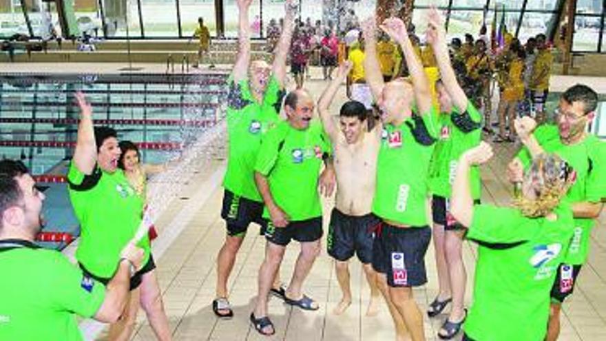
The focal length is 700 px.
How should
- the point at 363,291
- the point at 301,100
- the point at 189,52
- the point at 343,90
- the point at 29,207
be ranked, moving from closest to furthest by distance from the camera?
the point at 29,207, the point at 301,100, the point at 363,291, the point at 343,90, the point at 189,52

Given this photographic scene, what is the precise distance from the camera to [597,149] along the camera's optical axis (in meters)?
3.24

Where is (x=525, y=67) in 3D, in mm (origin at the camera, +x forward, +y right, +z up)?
(9875, 3130, 1456)

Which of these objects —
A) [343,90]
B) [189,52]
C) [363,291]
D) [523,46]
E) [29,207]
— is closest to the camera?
[29,207]

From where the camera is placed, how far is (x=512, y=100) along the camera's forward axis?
9.48 meters

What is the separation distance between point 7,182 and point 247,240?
369 cm

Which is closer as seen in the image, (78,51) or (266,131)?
(266,131)

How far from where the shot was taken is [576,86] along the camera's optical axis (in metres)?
3.30

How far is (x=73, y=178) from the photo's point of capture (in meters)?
2.99

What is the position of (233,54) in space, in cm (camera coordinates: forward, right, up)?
(2156, -213, 356)

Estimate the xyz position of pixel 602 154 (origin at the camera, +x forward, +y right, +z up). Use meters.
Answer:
(3.22, 1.38, 0.07)

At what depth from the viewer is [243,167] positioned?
4.16 m

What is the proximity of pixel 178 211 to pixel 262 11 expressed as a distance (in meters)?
17.9

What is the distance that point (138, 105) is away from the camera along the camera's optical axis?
41.7 ft

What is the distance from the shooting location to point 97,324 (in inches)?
159

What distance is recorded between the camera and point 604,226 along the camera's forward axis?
613cm

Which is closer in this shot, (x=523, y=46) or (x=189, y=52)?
(x=523, y=46)

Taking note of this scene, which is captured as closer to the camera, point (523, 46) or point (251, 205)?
point (251, 205)

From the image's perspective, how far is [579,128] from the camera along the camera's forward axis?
10.5ft

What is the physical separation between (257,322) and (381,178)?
4.12 feet

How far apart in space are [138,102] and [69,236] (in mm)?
7683

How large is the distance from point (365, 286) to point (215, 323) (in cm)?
111

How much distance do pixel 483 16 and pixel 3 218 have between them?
22034 mm
